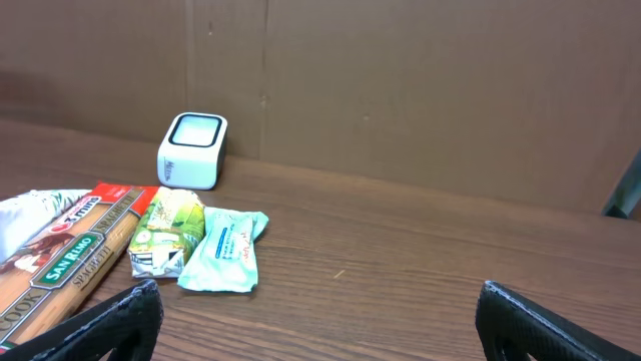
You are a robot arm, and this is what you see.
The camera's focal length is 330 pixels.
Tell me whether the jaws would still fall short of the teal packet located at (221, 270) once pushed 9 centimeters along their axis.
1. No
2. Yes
2
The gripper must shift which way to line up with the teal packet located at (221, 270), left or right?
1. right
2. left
2
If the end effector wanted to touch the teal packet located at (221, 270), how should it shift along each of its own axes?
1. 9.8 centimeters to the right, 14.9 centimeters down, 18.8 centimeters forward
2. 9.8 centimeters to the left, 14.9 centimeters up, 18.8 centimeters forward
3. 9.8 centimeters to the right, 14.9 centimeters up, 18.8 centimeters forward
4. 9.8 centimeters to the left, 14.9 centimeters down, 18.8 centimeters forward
4
